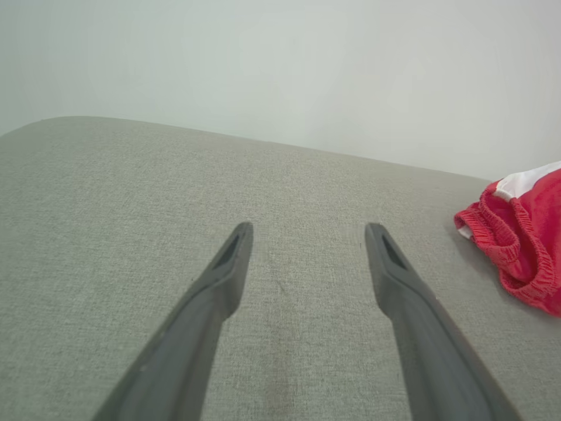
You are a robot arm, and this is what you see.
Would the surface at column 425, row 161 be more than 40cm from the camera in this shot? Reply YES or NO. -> YES
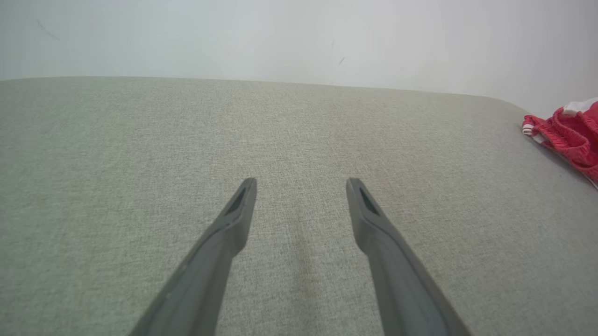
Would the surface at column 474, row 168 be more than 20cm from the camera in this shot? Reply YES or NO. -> YES
